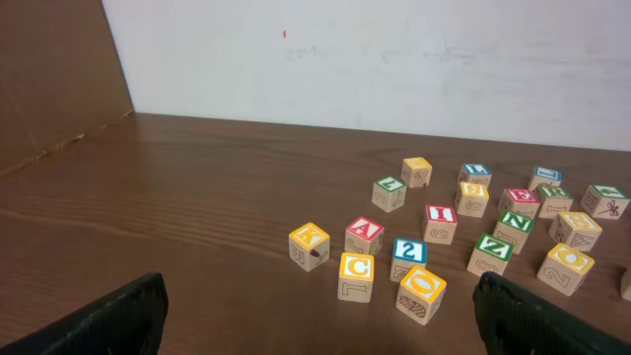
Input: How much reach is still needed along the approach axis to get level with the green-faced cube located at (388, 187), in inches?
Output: 10.8
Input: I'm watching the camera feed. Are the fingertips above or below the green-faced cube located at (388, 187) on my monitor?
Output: below
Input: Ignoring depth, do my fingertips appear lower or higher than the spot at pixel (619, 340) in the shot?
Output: higher
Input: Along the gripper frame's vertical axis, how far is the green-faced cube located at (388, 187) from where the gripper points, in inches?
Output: 4.3 down
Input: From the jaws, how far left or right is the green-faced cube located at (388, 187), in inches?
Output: 3.4 to the right
